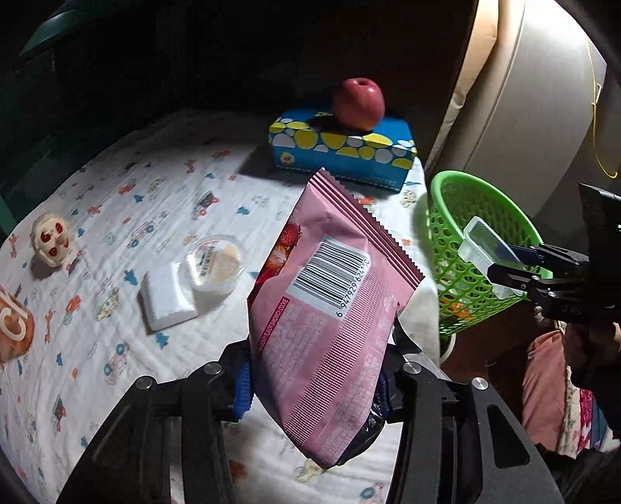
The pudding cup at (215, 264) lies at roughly 23.1 centimetres from the camera.
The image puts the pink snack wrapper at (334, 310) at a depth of 8.2 centimetres.
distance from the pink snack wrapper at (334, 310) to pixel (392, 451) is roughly 18.3 centimetres
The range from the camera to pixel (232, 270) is 22.7 centimetres.
